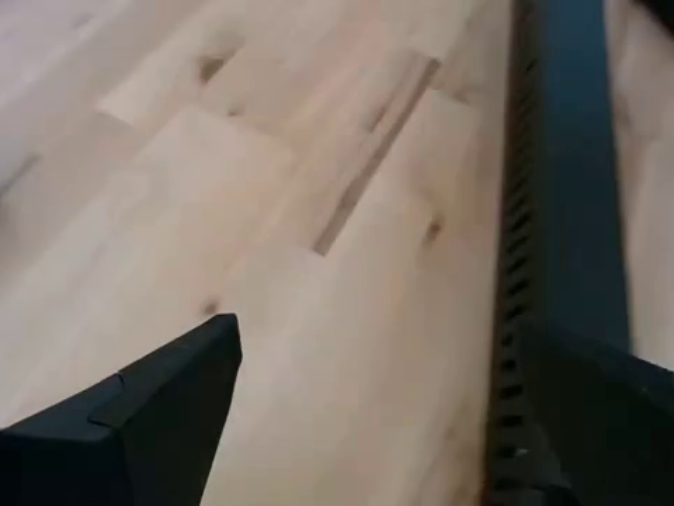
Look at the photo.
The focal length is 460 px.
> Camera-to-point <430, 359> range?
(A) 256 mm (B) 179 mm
A
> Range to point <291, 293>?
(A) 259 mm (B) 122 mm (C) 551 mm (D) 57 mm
A
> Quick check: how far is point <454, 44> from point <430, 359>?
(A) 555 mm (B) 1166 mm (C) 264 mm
C
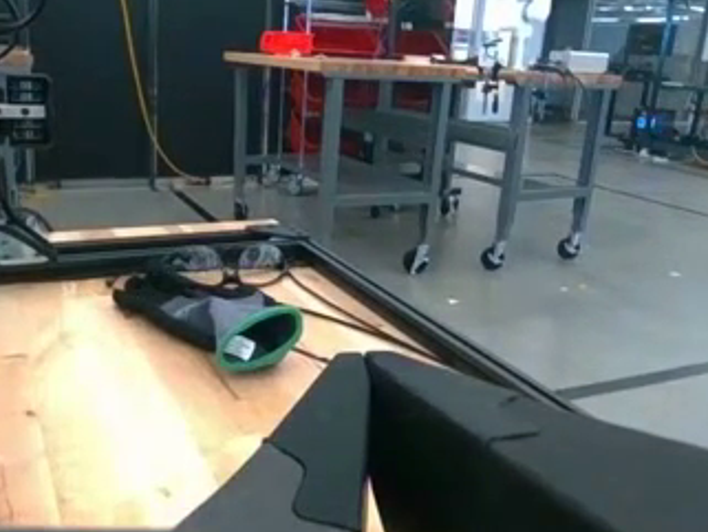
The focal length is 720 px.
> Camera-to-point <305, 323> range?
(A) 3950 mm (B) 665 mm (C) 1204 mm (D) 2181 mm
B
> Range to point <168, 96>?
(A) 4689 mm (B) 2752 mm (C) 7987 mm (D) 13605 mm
A
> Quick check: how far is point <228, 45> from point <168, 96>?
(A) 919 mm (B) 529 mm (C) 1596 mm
B
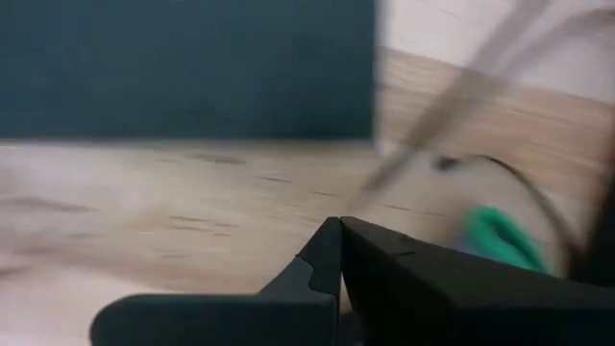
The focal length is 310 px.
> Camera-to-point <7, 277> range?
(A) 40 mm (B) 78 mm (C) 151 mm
C
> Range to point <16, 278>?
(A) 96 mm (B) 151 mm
B
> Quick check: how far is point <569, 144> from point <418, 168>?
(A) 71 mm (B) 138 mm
A
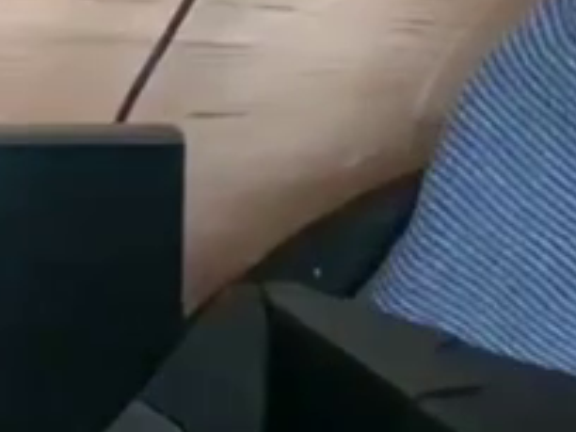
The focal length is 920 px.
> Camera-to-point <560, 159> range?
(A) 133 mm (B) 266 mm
A
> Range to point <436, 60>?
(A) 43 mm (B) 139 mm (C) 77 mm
B
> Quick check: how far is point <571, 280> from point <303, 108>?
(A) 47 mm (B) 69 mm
A
